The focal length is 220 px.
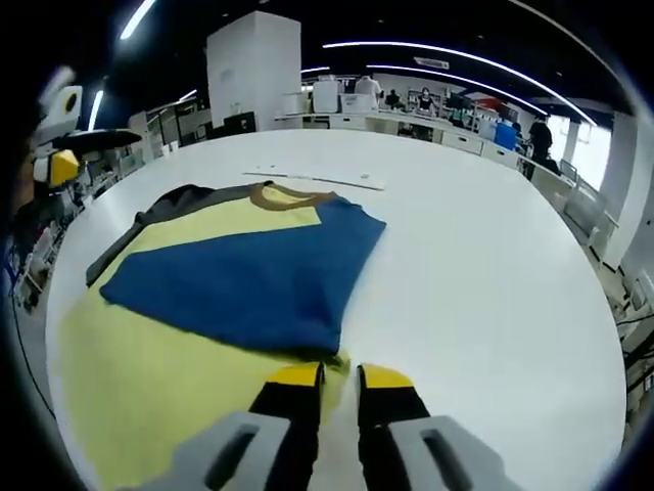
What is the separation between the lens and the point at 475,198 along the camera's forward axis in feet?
1.015

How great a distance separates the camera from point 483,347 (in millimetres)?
123

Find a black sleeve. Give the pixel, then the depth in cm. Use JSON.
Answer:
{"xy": [153, 220], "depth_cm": 25.9}

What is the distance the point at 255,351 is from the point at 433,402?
0.117 m

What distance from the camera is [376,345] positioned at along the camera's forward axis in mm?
133

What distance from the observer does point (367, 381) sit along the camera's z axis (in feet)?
0.290

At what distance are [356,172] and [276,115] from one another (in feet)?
8.545

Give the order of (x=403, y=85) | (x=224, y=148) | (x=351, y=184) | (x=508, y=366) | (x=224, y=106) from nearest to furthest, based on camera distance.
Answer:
1. (x=508, y=366)
2. (x=351, y=184)
3. (x=224, y=148)
4. (x=224, y=106)
5. (x=403, y=85)

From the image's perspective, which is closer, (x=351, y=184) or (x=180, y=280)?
(x=180, y=280)

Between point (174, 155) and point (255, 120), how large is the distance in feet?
5.269

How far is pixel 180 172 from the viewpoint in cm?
51.1

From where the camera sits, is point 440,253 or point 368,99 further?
point 368,99

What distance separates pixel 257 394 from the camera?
0.343 ft

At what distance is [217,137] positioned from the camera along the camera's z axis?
7.072 feet

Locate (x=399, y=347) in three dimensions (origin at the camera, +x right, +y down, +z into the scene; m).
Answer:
(0.041, 0.056, 0.131)

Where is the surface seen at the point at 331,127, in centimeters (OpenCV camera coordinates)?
(-5.2, -142.7, 193.3)

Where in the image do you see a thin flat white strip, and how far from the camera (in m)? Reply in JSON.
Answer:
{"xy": [317, 179], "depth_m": 0.342}

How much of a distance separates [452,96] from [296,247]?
19.826ft

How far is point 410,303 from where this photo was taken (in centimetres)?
15.8
